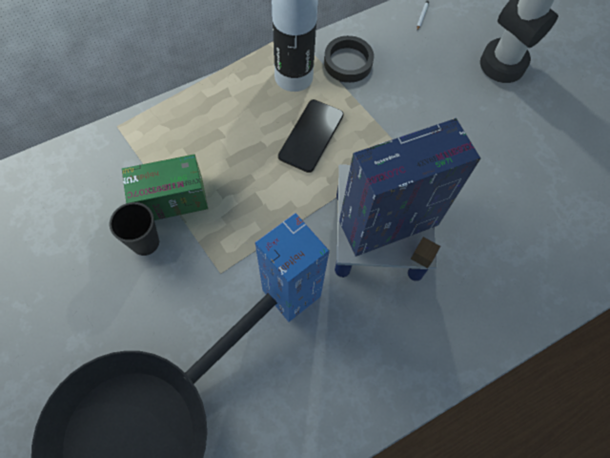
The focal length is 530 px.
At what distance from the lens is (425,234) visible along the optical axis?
32.77 inches

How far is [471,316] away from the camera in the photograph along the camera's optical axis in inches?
34.07

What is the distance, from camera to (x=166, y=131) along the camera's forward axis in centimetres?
98.9

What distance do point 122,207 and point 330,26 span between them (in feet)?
1.91

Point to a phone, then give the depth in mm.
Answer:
(311,135), 983 mm

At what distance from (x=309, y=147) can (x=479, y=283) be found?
0.38 m

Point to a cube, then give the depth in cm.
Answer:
(425, 252), 78.8 cm

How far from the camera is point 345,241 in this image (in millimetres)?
823

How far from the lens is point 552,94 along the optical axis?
1.05 m

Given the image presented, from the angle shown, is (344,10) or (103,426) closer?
(103,426)

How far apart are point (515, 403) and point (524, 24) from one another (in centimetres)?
115.3

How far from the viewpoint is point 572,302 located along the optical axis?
34.61 inches

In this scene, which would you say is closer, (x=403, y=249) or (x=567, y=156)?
(x=403, y=249)

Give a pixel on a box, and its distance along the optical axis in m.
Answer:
(292, 265), 0.668 m

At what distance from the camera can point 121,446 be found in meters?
0.77

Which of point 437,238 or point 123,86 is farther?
point 123,86

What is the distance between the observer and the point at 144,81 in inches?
56.88

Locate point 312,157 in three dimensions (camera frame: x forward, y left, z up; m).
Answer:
(0.965, -0.013, 0.129)

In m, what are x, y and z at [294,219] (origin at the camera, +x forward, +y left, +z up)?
(0.694, 0.014, 0.012)

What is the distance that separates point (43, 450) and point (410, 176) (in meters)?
0.62
